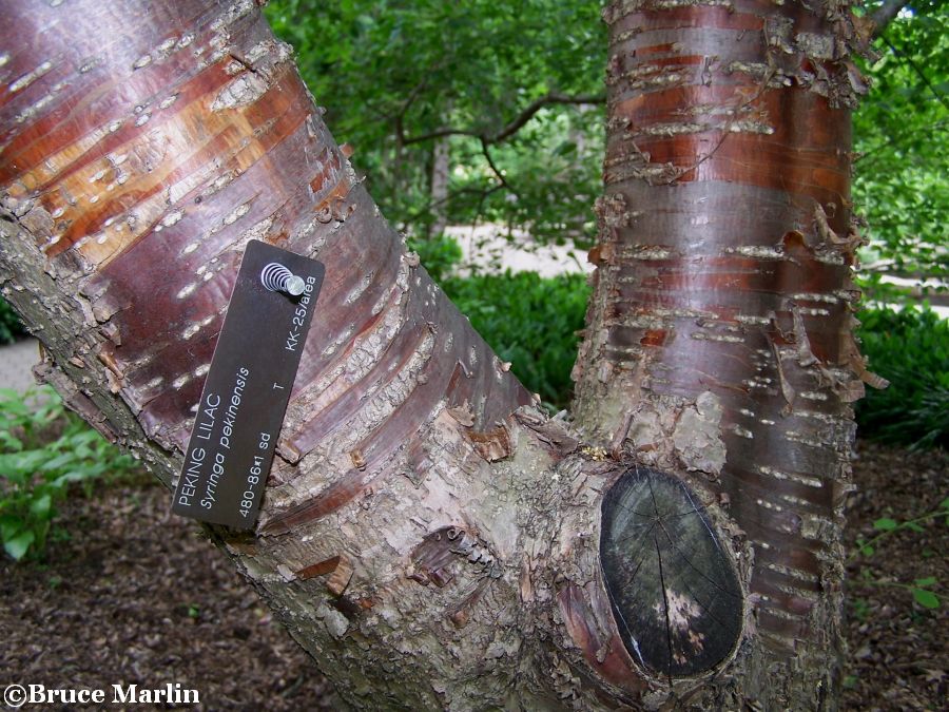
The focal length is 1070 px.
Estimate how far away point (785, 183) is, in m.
0.417
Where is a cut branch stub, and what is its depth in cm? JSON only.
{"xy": [667, 575], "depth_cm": 39.7}
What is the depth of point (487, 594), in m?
0.394
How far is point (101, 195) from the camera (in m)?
0.367
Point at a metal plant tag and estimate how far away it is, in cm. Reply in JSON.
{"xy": [248, 386], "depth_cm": 37.8}
